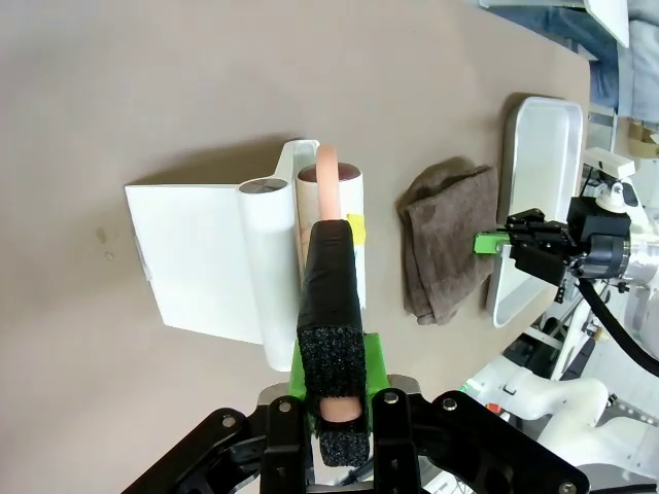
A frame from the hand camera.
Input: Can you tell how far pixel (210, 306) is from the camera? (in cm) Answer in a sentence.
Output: The camera is separated from pixel (210, 306) by 22.1 cm.
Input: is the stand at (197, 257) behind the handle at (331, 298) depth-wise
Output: Yep.
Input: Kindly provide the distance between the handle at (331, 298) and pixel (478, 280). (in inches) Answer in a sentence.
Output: The handle at (331, 298) and pixel (478, 280) sit about 13.7 in from each other.
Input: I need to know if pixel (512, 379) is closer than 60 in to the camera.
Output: Yep.
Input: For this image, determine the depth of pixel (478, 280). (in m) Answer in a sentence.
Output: The distance between the lens and pixel (478, 280) is 0.427 m.
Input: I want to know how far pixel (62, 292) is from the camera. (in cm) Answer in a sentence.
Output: The estimated depth of pixel (62, 292) from the camera is 19.0 cm.
